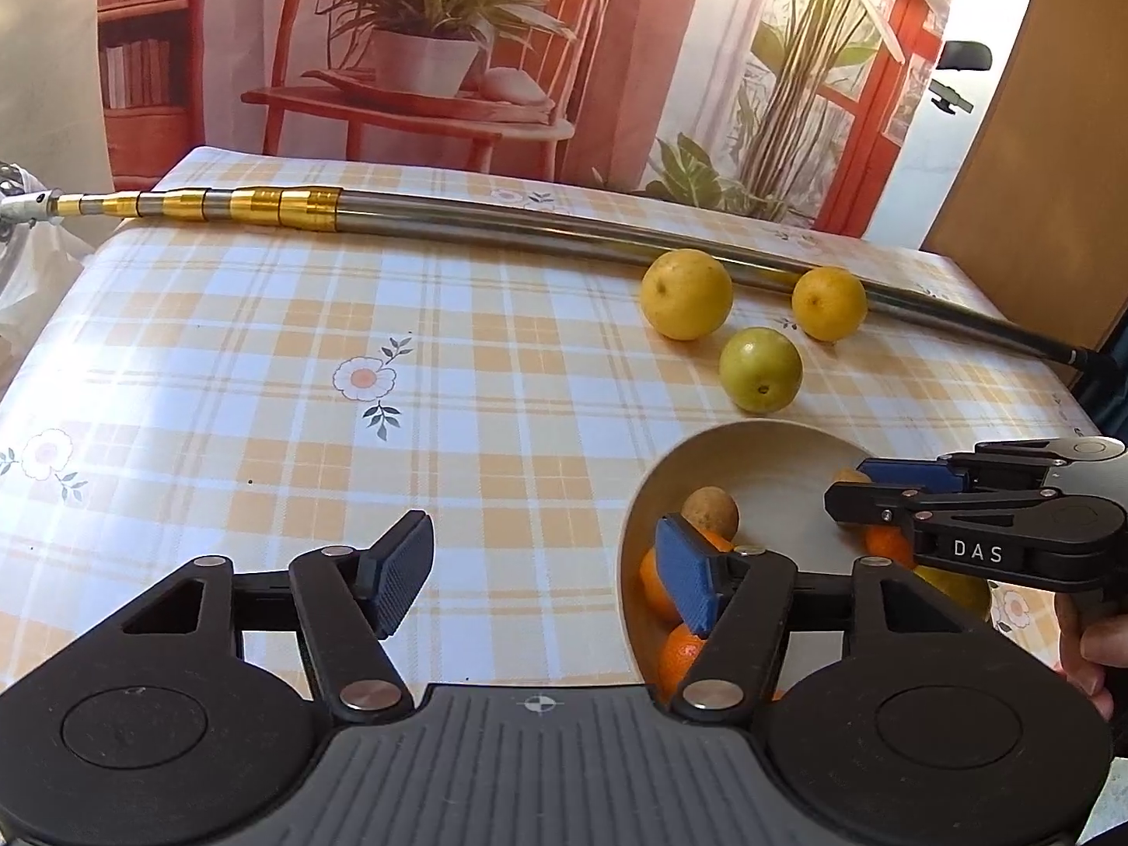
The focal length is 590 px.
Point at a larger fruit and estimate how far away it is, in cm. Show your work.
Position in the image: (688, 289)
Opposite edges: (686, 249), (686, 340)
Size in pixels = 340 - 249 = 91 px
Real size ≈ 5.3 cm
Depth = focal length × real size / size in pixels = 590 × 5.3 / 91 = 34.4 cm
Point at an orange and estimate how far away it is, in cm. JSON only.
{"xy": [886, 542], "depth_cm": 23.2}
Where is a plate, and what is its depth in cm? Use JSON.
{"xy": [774, 465], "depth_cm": 27.4}
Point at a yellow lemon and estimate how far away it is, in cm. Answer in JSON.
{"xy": [830, 300], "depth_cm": 36.4}
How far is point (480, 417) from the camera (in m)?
0.277
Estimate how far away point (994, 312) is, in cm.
55.4
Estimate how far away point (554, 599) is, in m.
0.215
